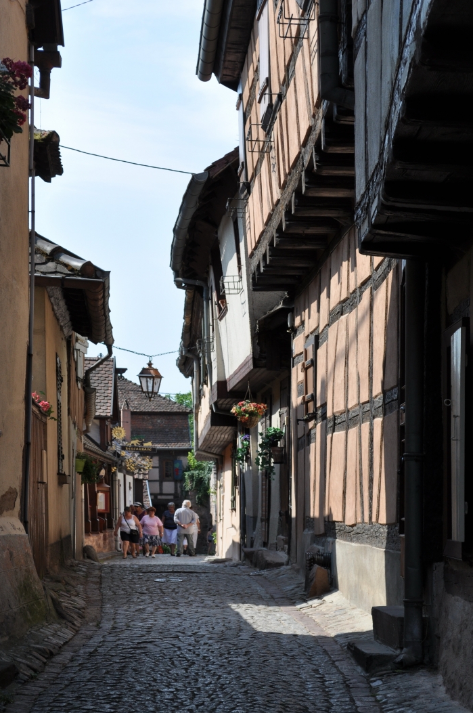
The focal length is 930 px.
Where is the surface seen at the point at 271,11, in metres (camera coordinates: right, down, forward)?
(0.38, -3.81, 10.30)

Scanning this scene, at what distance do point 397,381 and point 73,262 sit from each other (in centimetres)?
527

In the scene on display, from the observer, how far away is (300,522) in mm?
11528

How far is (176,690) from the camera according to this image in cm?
530

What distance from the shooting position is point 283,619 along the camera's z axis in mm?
8308

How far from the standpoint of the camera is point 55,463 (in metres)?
13.4

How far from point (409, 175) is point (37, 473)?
6.62 metres

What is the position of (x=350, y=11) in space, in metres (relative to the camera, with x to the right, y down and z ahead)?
(0.87, -2.64, 7.15)

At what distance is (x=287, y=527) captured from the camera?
13.7 metres

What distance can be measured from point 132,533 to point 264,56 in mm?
13273

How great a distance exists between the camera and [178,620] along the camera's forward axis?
824cm

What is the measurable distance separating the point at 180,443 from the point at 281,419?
39.9 metres

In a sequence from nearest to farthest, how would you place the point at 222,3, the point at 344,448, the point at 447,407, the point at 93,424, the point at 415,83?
1. the point at 415,83
2. the point at 447,407
3. the point at 344,448
4. the point at 222,3
5. the point at 93,424

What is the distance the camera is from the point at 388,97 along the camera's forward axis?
4.78m

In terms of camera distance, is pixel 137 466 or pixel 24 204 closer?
pixel 24 204

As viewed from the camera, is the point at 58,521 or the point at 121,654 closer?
the point at 121,654

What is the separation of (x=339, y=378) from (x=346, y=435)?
0.65 metres

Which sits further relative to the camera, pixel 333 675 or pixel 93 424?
pixel 93 424

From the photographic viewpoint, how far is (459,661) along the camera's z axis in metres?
4.90

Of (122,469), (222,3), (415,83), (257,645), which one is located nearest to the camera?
(415,83)

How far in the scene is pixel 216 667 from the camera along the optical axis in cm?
596

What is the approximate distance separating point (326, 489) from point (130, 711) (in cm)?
510

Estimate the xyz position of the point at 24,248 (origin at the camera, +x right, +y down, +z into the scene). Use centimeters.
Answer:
(-204, -104, 898)
